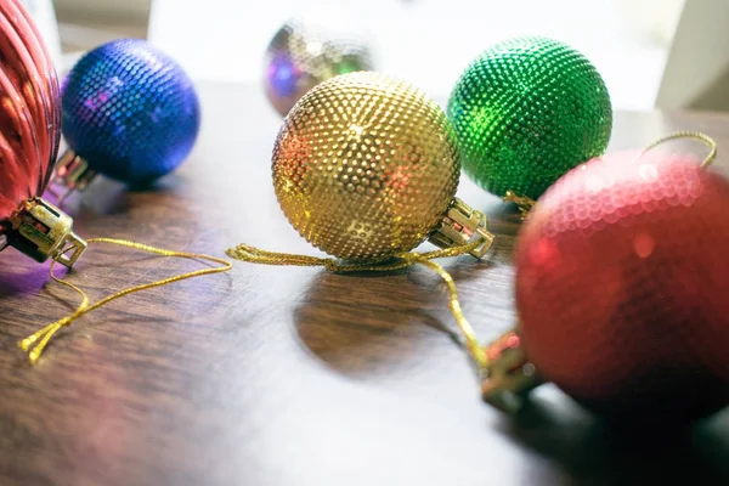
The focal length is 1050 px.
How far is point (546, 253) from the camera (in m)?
0.18
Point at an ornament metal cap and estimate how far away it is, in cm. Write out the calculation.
Location: (508, 373)
Opposite edges: (507, 411), (509, 331)
Size in the image = √((509 − 507)² + (411 − 331)²) = 80 px
True size ≈ 1.5 cm
Depth = focal length × true size ÷ size in the image = 1050 × 1.5 ÷ 80 = 19.7 cm
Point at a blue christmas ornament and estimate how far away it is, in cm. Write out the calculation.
Location: (126, 116)
Opposite edges: (69, 190), (167, 56)
Size in the image = √((167 − 69)² + (190 − 56)²) = 166 px
True size ≈ 4.3 cm
Depth = focal length × true size ÷ size in the image = 1050 × 4.3 ÷ 166 = 27.2 cm
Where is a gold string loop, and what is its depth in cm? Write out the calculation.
Location: (379, 267)
Opposite edges: (231, 248), (457, 297)
Size in the image = √((457 − 231)² + (297 − 248)²) = 231 px
True size ≈ 5.3 cm
Depth = focal length × true size ÷ size in the image = 1050 × 5.3 ÷ 231 = 24.1 cm
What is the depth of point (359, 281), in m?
0.23
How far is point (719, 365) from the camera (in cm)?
17.9
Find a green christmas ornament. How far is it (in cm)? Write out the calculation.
Location: (529, 116)
Opposite edges: (465, 171), (589, 62)
Size in the image = √((589 − 465)² + (171 − 62)²) = 165 px
True size ≈ 3.9 cm
Depth = focal length × true size ÷ size in the image = 1050 × 3.9 ÷ 165 = 24.8 cm
